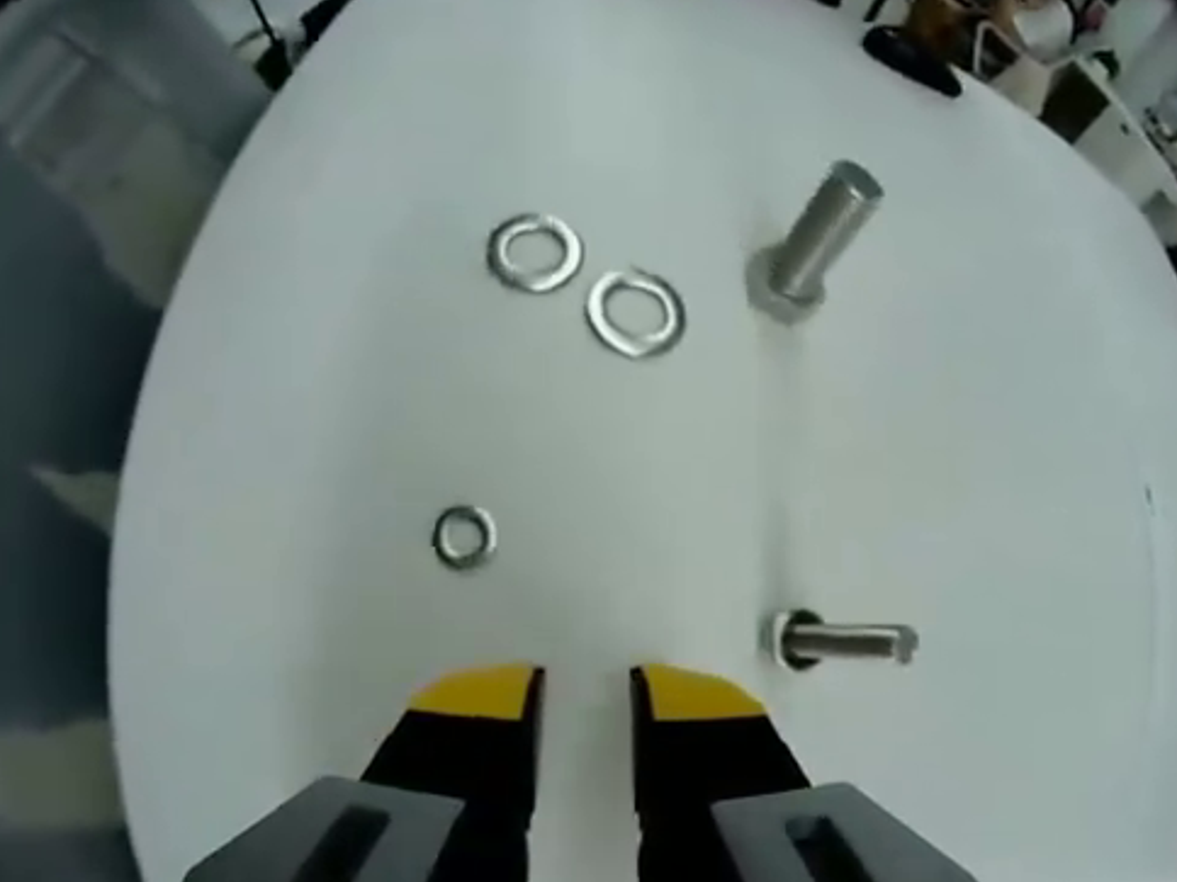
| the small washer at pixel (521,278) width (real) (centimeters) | 3 |
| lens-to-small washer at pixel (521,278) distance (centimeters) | 18 |
